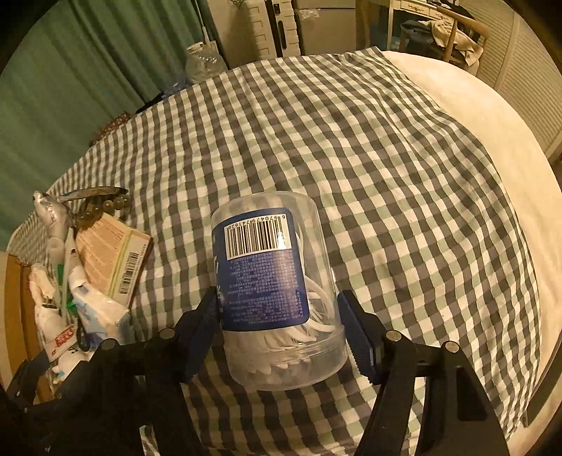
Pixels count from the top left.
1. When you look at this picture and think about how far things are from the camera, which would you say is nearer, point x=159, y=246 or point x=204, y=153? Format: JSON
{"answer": "point x=159, y=246"}
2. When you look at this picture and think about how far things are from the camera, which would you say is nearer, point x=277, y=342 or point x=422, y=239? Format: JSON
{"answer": "point x=277, y=342"}
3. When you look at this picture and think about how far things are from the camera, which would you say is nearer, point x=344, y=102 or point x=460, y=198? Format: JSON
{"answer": "point x=460, y=198"}
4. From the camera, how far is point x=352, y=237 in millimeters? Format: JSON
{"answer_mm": 138}
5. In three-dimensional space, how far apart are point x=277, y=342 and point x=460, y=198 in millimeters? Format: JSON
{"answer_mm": 177}
